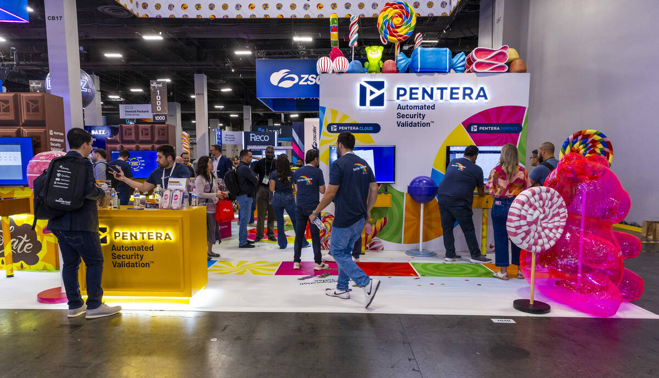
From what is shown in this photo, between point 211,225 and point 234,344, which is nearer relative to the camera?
point 234,344

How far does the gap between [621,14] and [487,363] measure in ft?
23.6

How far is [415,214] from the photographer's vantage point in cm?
564

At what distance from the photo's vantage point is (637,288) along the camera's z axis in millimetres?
3459

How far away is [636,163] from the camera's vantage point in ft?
21.2

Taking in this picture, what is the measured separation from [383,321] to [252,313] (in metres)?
1.15

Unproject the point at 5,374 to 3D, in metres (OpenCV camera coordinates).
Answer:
(-2.03, 1.16, 2.30)

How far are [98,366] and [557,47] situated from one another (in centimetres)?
934

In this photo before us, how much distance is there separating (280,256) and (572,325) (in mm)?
3576

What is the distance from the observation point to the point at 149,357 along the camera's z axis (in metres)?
2.49

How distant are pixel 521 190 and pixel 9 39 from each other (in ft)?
54.6

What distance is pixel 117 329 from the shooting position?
2.91 m

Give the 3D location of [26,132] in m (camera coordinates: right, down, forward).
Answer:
(-4.11, -0.76, 4.96)

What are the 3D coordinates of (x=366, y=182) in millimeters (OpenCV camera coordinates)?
(345, -61, 3404)

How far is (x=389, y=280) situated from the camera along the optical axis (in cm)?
418

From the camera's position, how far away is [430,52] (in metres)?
5.40

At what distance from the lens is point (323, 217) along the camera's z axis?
18.1ft

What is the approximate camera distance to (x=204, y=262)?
3.79 m

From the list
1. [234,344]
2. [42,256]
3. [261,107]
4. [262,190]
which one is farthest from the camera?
[261,107]

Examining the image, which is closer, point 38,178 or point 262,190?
point 38,178

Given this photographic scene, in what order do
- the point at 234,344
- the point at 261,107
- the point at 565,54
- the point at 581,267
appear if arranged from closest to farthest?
the point at 234,344 → the point at 581,267 → the point at 565,54 → the point at 261,107

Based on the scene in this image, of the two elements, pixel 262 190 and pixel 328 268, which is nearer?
pixel 328 268

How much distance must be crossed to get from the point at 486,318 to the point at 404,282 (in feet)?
3.59
